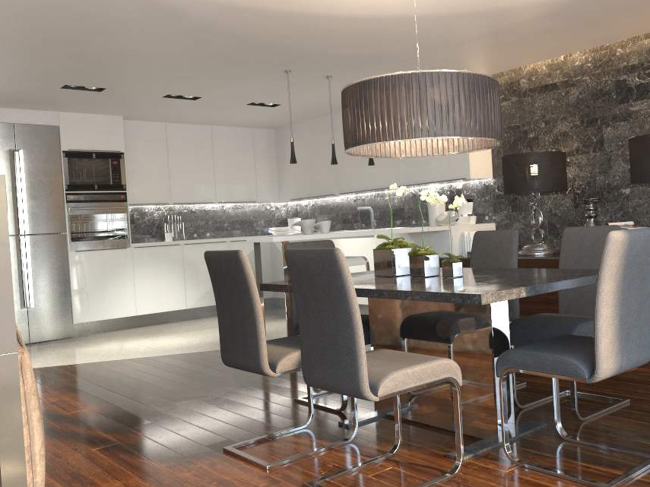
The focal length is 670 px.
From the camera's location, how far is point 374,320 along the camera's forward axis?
3654 millimetres

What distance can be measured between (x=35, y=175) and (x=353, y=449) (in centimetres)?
580

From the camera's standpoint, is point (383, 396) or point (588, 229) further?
point (588, 229)

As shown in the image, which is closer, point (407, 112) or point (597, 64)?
point (407, 112)

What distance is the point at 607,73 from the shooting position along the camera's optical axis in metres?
5.73

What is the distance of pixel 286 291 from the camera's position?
3.49 metres

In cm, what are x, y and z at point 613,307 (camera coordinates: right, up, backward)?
(108, -24, -240)

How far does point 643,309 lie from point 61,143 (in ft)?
22.5

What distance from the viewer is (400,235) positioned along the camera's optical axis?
710 centimetres

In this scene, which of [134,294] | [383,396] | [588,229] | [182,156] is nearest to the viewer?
[383,396]

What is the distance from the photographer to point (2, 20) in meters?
4.61

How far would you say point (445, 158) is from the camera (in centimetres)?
696

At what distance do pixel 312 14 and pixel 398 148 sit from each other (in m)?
1.70

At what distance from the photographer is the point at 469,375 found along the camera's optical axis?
3.10 meters

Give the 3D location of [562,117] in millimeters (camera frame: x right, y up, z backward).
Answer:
(2253, 1205, -6142)

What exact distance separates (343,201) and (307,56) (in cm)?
347

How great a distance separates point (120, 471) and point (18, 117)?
5517mm

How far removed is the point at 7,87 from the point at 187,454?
4637 millimetres

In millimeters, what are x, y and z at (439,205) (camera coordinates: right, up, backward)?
(613, 204, -3531)

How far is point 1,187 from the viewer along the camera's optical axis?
7.60ft

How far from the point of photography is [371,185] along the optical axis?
315 inches

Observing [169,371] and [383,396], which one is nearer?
[383,396]

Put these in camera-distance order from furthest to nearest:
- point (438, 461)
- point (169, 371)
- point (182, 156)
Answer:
point (182, 156) → point (169, 371) → point (438, 461)
